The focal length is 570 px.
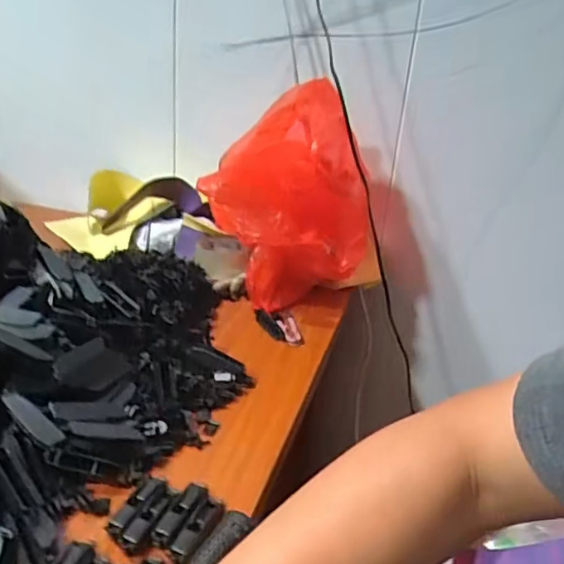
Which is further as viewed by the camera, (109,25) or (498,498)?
(109,25)

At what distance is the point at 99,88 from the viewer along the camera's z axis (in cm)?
113.3

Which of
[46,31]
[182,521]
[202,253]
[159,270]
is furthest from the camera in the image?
[46,31]

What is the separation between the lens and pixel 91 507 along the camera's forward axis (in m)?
0.489

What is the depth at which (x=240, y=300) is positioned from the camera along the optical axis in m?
0.878

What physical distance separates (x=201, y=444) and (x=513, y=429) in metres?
0.373

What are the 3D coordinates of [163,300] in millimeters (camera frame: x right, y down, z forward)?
(-161, 25, 778)

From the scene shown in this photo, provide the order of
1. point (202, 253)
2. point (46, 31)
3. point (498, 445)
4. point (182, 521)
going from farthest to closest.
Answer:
point (46, 31), point (202, 253), point (182, 521), point (498, 445)

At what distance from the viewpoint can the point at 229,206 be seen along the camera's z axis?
757mm

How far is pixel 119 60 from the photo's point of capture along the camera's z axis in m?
1.019

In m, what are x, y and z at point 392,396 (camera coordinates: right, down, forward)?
(0.190, 0.197, 0.980)

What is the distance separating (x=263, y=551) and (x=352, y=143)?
2.413 ft

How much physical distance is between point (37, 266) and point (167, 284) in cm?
18.4

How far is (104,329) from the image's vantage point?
0.644 metres

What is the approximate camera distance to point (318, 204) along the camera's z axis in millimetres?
878

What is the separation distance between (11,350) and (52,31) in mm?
703

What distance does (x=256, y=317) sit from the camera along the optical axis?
822mm

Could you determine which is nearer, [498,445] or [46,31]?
[498,445]

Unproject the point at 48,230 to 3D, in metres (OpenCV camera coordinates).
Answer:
(-0.433, -0.096, 1.060)

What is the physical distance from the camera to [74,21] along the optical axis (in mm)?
963

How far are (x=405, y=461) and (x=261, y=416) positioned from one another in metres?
0.348

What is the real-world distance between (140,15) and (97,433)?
0.638 metres

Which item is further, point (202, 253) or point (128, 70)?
point (128, 70)
